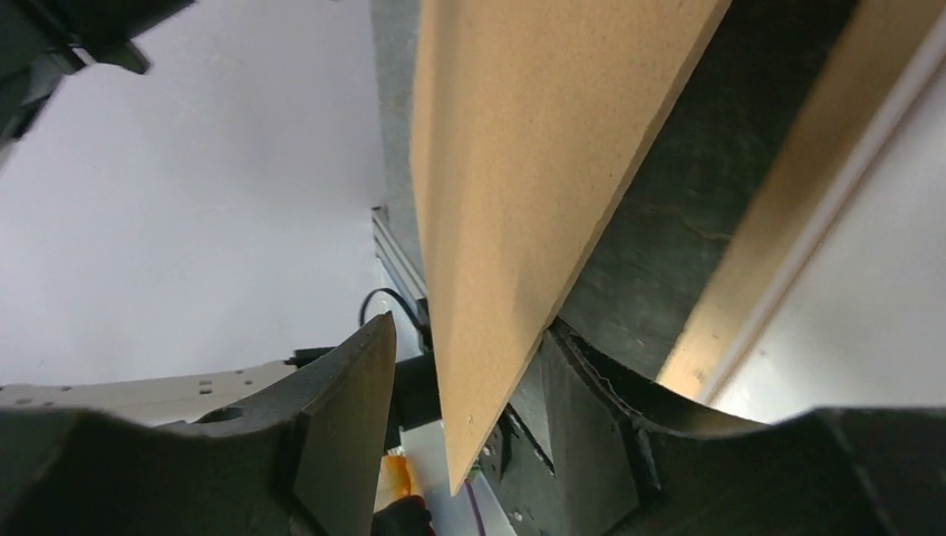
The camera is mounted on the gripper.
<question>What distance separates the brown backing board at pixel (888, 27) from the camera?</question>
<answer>That's 106 mm.</answer>
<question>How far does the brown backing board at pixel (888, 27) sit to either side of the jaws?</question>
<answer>Maybe 94 mm right.</answer>
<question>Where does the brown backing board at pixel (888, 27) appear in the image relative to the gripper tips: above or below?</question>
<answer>The brown backing board at pixel (888, 27) appears above the gripper tips in the image.</answer>
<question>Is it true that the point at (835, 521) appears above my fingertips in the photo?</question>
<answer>No.</answer>
